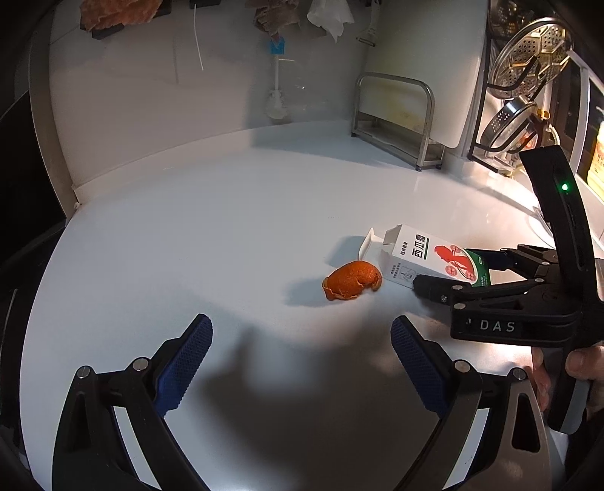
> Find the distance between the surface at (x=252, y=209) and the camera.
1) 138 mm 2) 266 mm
2) 266 mm
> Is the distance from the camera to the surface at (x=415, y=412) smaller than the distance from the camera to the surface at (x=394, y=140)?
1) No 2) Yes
2) Yes
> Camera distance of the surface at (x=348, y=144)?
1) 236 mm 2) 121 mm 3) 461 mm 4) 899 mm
3) 461 mm
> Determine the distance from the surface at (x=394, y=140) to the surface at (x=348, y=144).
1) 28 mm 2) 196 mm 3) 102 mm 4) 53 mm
3) 102 mm
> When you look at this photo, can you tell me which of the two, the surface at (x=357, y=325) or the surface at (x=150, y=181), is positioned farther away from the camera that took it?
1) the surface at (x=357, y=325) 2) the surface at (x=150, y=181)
2) the surface at (x=150, y=181)
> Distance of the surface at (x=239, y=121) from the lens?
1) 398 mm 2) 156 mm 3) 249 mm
1) 398 mm
